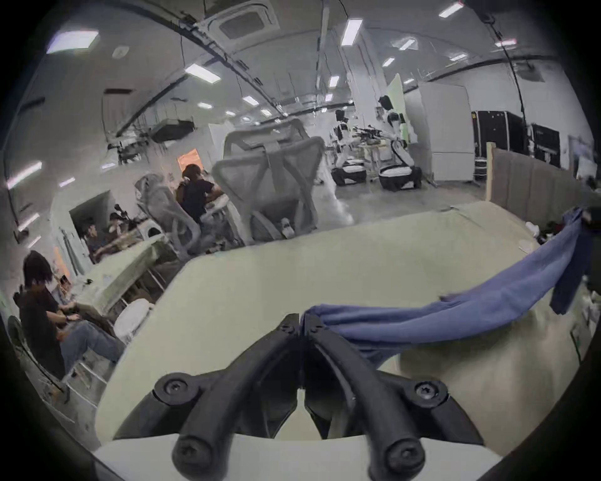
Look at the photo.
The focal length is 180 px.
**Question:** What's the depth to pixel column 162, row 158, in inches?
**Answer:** 196.1 in

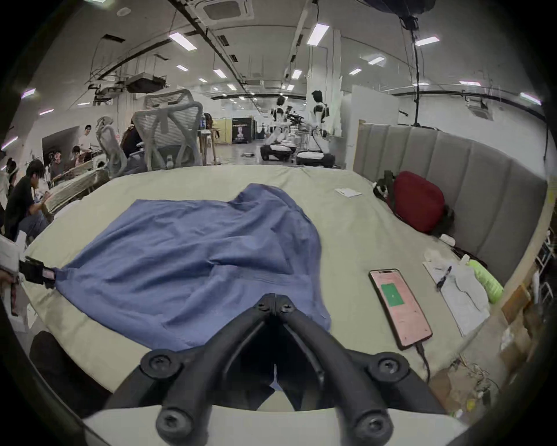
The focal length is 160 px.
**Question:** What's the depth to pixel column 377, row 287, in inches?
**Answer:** 9.6 in

